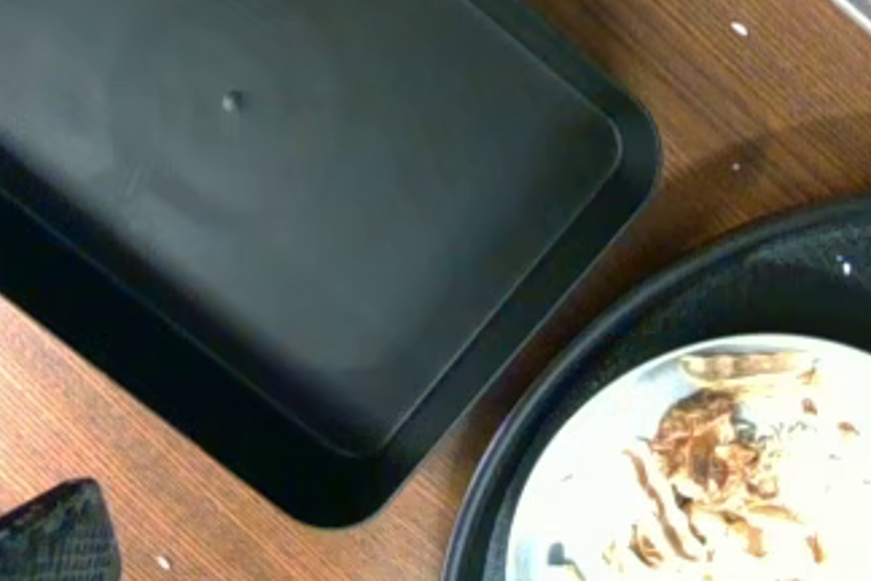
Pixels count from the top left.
Operator: depth of the black tray @ column 103, row 22
Robot: ~32.1 cm
Operator: Test item: indicate whether the black tray @ column 103, row 22 is located left or right of the gripper.
Robot: left
